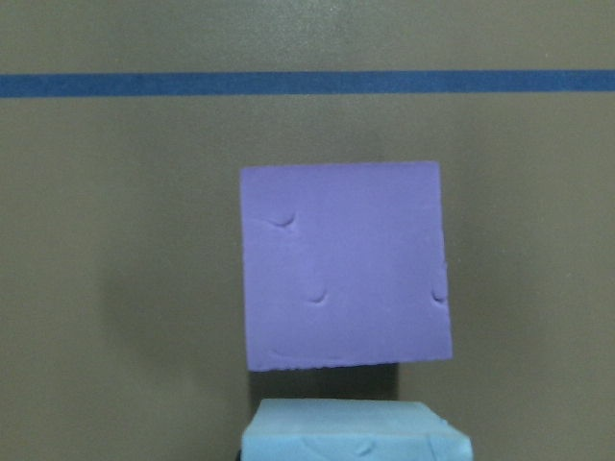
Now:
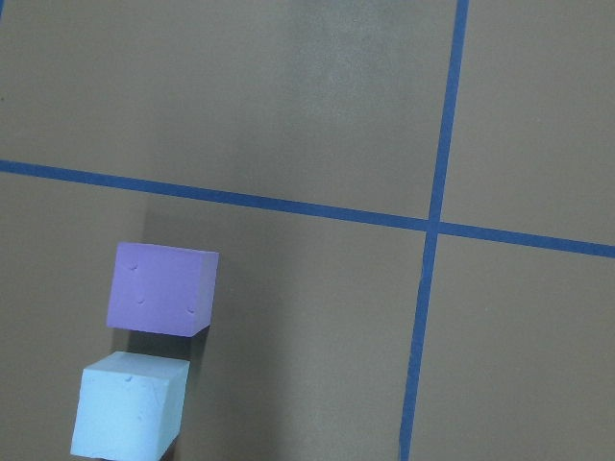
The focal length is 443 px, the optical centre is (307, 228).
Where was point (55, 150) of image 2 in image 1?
[35, 41]
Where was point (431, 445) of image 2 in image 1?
out of view
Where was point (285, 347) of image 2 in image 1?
[548, 343]
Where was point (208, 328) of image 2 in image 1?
hidden
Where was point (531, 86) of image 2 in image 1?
out of view
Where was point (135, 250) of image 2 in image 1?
[281, 179]
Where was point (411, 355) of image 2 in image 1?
out of view
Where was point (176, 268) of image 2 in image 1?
[385, 206]
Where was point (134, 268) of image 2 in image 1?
[287, 222]
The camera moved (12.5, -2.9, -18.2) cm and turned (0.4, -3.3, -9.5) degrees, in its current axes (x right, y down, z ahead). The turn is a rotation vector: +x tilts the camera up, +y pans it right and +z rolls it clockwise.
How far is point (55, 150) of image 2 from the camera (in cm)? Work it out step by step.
Match in image 1: (35, 41)
Lens distortion: small
Corrected for the turn = (35, 41) rotated by (-0.4, 3.3, 9.5) degrees = (102, 11)
Parallax in y = 11 - 150 = -139 px
Pixels from centre = 11 - 228 = -217 px
Depth = (focal length * move down - pixels from centre * move ahead) / parallax = (443 * (-2.9) - (-217) * (-18.2)) / (-139) = (-1284.7 - 3949.4) / (-139) = -5234.1 / (-139) = 37.7 cm
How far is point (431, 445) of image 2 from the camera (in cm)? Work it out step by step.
Match in image 1: out of view, so can't triangulate
Estimated depth ~ 36.4 cm
